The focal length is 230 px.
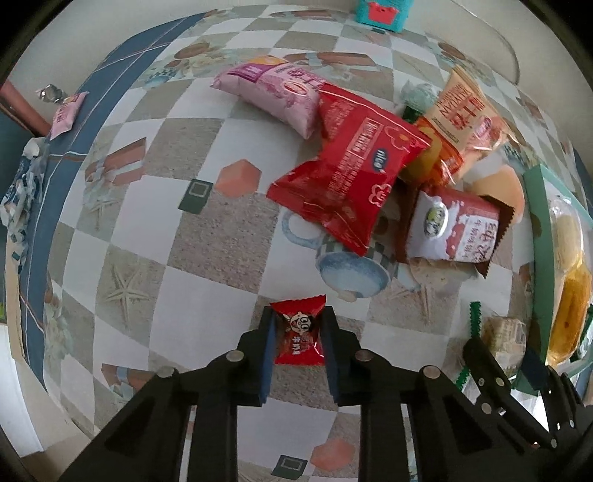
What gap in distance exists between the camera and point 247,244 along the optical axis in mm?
136

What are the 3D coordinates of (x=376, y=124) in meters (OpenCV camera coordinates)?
(0.043, -0.069, 0.101)

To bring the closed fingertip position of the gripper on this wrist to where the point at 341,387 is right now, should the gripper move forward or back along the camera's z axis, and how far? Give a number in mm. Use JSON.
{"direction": "back", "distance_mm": 65}

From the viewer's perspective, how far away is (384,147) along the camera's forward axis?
98 mm

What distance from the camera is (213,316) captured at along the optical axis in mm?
129

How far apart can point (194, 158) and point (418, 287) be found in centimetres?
18.1

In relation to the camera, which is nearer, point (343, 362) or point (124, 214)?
point (343, 362)

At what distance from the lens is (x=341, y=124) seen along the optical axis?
104mm

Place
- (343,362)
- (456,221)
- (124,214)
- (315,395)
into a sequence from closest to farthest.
1. (343,362)
2. (456,221)
3. (315,395)
4. (124,214)

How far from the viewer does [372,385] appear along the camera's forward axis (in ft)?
0.199

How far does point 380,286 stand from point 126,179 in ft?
0.706

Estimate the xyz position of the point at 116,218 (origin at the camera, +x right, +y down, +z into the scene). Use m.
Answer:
(-0.147, -0.030, 0.142)

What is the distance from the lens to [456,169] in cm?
10.6

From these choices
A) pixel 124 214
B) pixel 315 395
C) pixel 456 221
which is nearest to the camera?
pixel 456 221

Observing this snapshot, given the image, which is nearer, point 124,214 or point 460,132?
point 460,132

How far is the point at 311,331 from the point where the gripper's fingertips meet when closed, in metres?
0.019

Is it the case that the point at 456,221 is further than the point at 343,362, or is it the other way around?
the point at 456,221

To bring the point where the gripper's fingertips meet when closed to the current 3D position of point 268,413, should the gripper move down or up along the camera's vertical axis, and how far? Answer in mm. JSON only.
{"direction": "down", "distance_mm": 65}

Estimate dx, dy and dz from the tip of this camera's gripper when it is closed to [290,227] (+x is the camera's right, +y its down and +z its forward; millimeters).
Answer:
(-3, -51, 7)

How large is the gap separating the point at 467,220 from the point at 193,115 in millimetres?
218

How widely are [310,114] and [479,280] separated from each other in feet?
0.541

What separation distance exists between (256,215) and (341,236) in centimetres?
5.3

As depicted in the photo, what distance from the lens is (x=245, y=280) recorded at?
133 millimetres

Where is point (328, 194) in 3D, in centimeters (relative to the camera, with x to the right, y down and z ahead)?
(1.7, -3.1, 11.3)

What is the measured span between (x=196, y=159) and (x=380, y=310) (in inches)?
6.47

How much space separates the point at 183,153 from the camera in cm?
15.0

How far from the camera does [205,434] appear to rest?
4.2 cm
